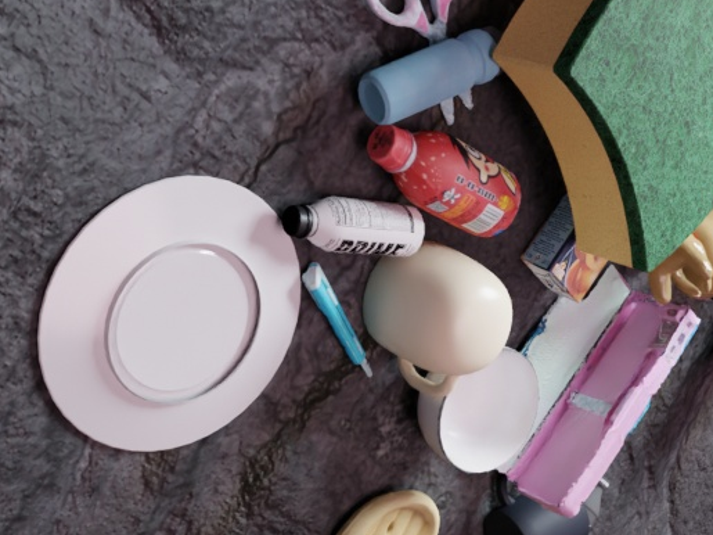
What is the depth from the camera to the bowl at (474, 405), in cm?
110.4
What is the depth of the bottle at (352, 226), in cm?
95.6
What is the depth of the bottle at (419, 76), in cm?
94.1
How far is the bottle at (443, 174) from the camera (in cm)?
98.0
